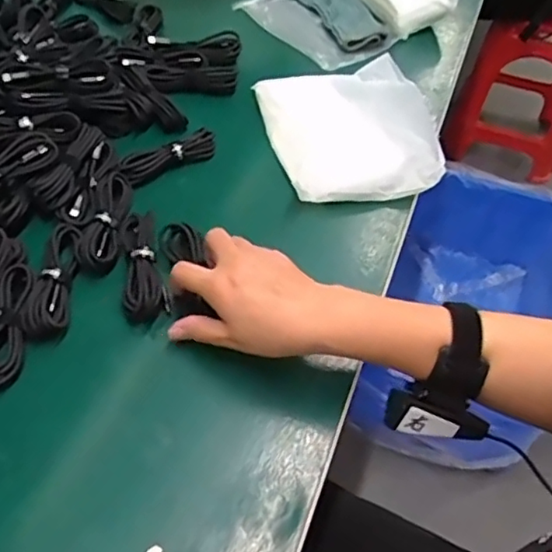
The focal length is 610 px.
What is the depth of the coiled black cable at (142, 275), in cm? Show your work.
Opposite edges: (145, 214), (145, 325)
Physical size ≈ 9.6 cm
Size in the image = 325 - 214 = 111 px
Depth = focal length * physical size / size in the image = 610 * 9.6 / 111 = 52.8 cm
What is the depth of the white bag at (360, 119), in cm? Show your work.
Opposite edges: (274, 153), (434, 117)
Physical size ≈ 17.6 cm
Size in the image = sqrt((434 - 274)^2 + (153 - 117)^2) = 164 px
Depth = focal length * physical size / size in the image = 610 * 17.6 / 164 = 65.5 cm
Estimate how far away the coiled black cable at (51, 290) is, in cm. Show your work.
Opposite edges: (61, 223), (40, 342)
Physical size ≈ 10.1 cm
Size in the image = sqrt((61 - 40)^2 + (342 - 223)^2) = 121 px
Depth = focal length * physical size / size in the image = 610 * 10.1 / 121 = 50.9 cm
